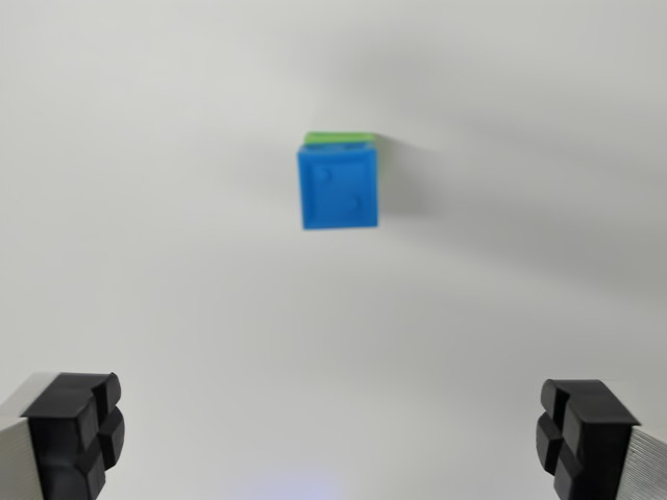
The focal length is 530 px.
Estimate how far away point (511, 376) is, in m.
0.525
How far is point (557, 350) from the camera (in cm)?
51.7
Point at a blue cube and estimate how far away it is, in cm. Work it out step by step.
Position in the image: (337, 172)
Edges: (300, 186), (376, 184)
Size in pixels = sqrt((376 - 300)^2 + (186 - 184)^2) = 76 px
True size ≈ 5.2 cm
Depth = focal length * true size / size in pixels = 530 * 5.2 / 76 = 36.3 cm
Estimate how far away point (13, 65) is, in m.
0.445
